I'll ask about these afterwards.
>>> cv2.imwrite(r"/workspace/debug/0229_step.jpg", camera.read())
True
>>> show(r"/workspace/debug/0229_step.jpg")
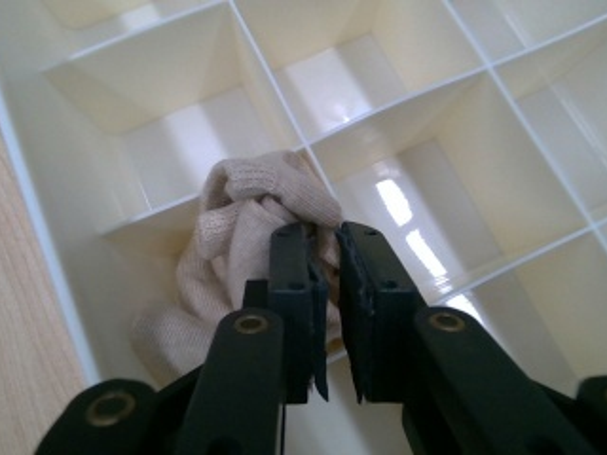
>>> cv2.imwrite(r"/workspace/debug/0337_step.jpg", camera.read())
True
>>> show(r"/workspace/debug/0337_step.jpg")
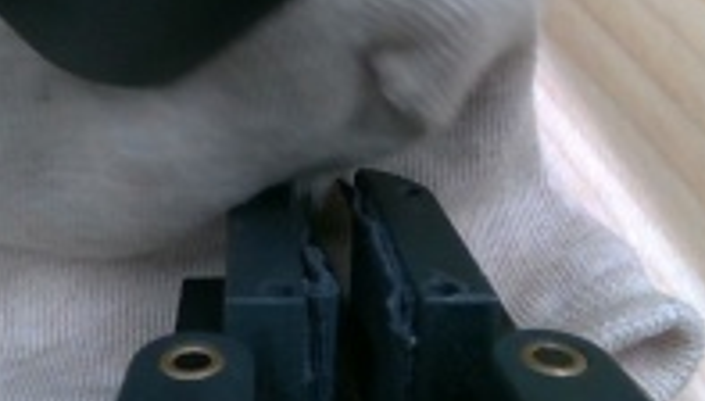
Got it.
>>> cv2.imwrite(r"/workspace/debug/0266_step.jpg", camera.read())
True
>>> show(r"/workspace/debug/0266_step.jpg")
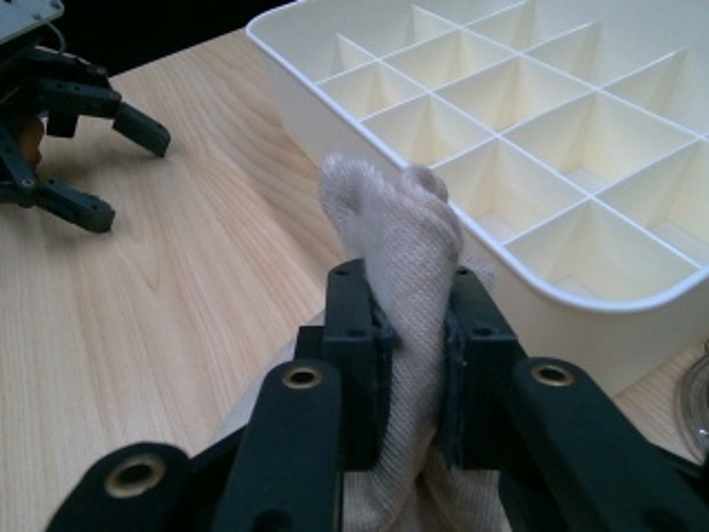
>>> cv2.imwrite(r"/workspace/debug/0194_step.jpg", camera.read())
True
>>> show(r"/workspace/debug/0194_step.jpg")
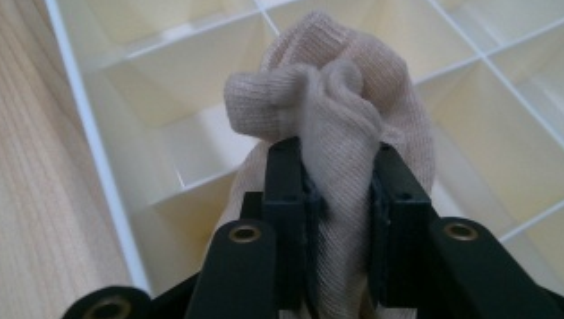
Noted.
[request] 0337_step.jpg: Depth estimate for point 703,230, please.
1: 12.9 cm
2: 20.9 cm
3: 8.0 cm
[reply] 1
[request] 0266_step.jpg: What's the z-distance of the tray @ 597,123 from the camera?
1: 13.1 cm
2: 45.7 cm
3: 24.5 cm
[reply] 3
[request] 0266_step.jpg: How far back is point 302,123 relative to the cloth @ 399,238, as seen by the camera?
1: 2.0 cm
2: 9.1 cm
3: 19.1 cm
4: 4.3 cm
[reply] 3
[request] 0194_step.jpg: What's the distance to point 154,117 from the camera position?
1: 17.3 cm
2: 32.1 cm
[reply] 1
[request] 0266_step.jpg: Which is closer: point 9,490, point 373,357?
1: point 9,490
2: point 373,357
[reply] 2
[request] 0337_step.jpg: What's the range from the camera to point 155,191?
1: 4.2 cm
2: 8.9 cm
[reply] 2
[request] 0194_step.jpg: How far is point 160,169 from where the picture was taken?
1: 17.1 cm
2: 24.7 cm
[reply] 1
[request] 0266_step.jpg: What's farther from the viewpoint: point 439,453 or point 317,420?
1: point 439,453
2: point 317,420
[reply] 1
